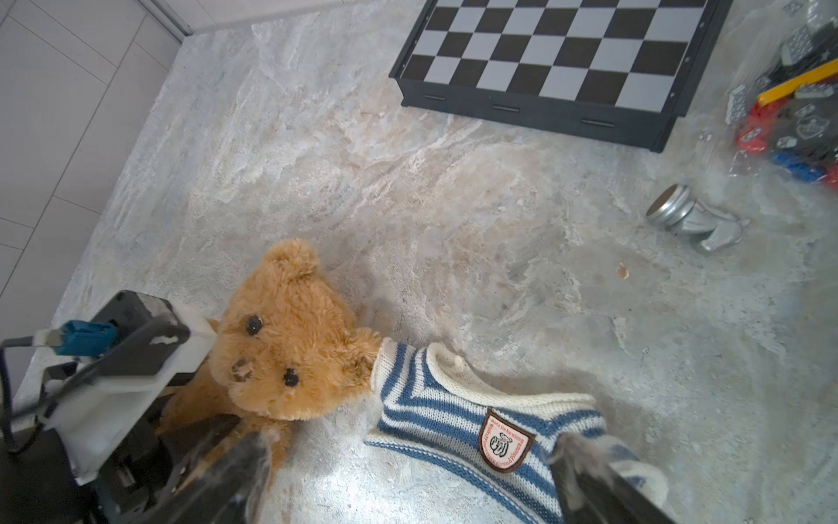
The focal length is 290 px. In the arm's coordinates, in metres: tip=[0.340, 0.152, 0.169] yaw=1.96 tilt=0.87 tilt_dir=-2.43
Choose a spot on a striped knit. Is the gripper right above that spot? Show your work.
Striped knit: at (437, 399)
Spot straight below the gripper: (468, 417)
Gap right in the image ≈ -0.021 m
Gap up in the image ≈ 0.012 m
Image right, in the arm's axes = (cos(yaw), sin(yaw)) = (cos(1.96), sin(1.96)) = (-0.379, 0.925)
Image up, in the arm's axes = (-sin(yaw), cos(yaw)) = (-0.925, -0.379)
Move = gap right * image right + gap up * image up = -0.021 * (-0.379, 0.925) + 0.012 * (-0.925, -0.379) = (-0.003, -0.024) m
Target = tip + move = (0.340, 0.152) + (-0.003, -0.024) = (0.337, 0.128) m
Distance to move = sqrt((-0.003)^2 + (-0.024)^2) = 0.024 m
Lined up (within 0.02 m)? 0.024 >= 0.02, so no
